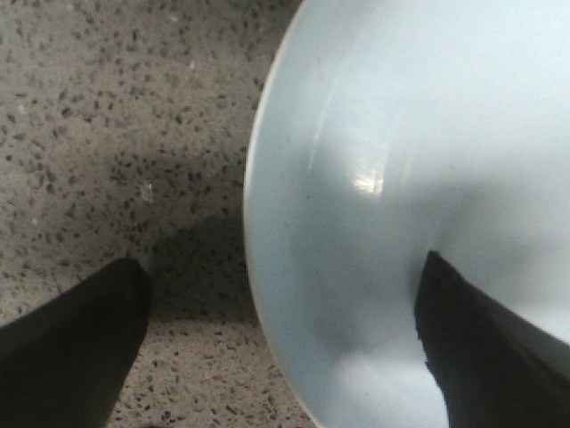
- Judging from the image, how far is pixel x=305, y=57 from pixel x=249, y=341 in inches? No need to be exact.
= 3
- Judging from the image, how far is pixel x=222, y=305 from pixel x=441, y=209 in inches? No need to be exact.
= 3
- Judging from the image, how far is pixel x=56, y=391 from pixel x=264, y=224 in inches? No need to be exact.
= 2
- please estimate depth for pixel x=249, y=341
Use inches. No need to be exact.
= 5
- Estimate depth: pixel x=222, y=305. Use inches. No need to be exact.
= 5
- distance from camera to pixel x=264, y=224 in inches? No need to be exact.
= 4
- Let me know the depth of pixel x=441, y=209. Use inches. No need to be exact.
= 5
- Out of pixel x=362, y=102 and pixel x=56, y=391, which one is the farther away?
= pixel x=362, y=102
